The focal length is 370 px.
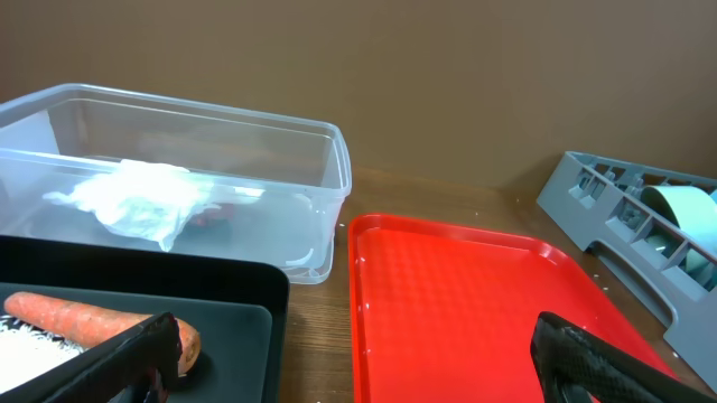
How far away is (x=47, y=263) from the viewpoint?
0.928 ft

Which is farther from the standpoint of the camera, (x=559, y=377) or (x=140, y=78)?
(x=140, y=78)

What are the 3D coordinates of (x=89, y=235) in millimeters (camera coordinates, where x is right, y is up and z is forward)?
(-249, -31, 332)

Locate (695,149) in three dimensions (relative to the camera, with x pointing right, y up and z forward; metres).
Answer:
(0.614, 0.097, 0.656)

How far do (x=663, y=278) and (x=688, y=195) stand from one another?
108mm

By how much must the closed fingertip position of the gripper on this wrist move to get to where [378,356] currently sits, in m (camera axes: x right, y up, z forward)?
(0.017, -0.093, 0.204)

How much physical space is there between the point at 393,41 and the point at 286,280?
0.397m

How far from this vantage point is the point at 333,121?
588 millimetres

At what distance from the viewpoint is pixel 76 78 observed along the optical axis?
528 millimetres

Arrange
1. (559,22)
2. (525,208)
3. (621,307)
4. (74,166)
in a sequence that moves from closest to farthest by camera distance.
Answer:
(74,166), (621,307), (559,22), (525,208)

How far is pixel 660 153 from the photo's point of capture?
655 millimetres

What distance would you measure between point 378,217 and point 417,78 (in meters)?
0.241

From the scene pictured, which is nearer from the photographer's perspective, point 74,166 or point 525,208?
point 74,166

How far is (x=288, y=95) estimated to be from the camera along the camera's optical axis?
56.3cm

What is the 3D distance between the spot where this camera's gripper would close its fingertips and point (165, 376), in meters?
0.048

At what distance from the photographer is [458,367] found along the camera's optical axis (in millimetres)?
306

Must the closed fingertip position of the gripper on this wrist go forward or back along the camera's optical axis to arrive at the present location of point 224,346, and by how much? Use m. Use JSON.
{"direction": "forward", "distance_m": 0.182}

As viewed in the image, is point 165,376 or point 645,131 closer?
point 165,376

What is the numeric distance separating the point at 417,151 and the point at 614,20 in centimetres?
34.8

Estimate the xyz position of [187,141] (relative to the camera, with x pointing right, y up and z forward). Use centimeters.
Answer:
(-21.5, 7.6, 45.3)

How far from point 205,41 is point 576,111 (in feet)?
1.954

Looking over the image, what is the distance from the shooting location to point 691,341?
371 mm

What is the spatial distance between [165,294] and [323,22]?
1.345ft

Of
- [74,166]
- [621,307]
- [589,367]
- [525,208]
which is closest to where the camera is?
[589,367]

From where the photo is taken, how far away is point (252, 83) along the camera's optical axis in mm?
550

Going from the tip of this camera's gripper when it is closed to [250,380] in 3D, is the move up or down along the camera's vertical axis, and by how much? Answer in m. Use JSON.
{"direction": "down", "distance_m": 0.094}

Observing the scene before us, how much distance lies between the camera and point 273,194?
0.986ft
